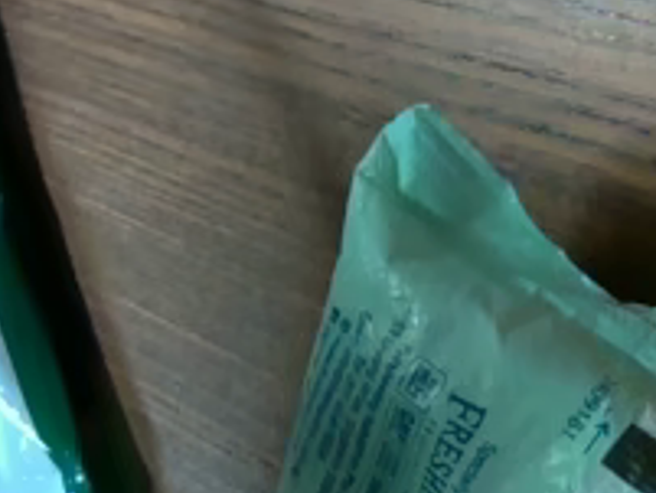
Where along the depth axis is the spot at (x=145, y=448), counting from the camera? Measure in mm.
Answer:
194
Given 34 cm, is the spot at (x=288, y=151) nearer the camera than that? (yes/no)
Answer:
yes
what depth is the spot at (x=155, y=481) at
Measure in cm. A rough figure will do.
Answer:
19
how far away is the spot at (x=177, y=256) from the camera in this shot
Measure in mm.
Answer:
179
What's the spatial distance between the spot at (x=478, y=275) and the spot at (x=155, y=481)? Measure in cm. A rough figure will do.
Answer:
11
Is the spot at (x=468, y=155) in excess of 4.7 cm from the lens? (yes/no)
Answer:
yes
